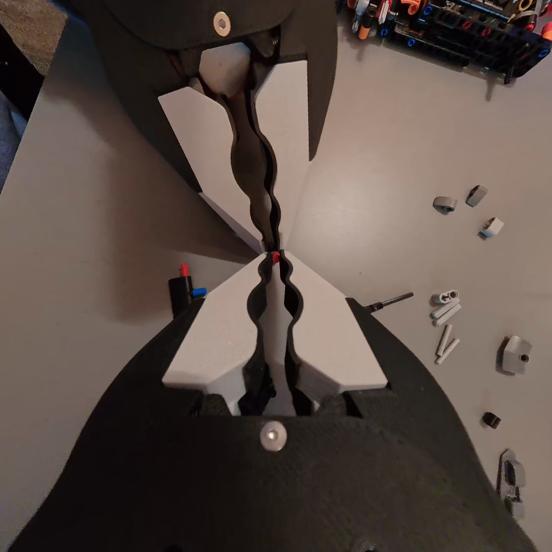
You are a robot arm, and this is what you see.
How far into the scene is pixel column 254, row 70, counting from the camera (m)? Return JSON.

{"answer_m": 0.107}

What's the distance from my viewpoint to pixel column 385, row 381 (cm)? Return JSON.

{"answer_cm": 6.4}

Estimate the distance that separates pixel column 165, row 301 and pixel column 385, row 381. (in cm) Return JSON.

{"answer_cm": 14.7}

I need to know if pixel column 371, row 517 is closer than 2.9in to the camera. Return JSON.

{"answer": true}

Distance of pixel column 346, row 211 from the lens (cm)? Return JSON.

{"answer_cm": 17.9}

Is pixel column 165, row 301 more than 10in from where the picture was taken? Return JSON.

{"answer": false}

